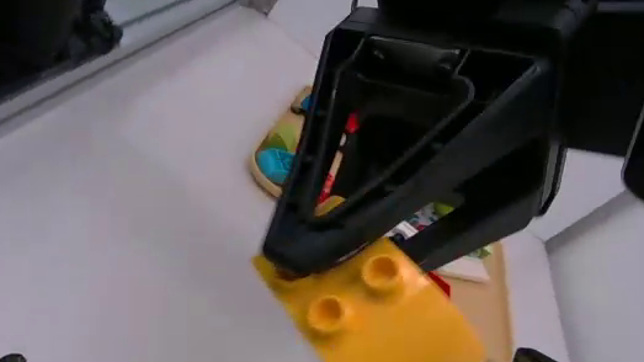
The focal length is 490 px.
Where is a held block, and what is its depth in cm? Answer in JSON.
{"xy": [395, 339], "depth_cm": 10.8}
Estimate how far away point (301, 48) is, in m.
0.787
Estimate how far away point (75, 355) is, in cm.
29.7
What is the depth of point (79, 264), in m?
0.336
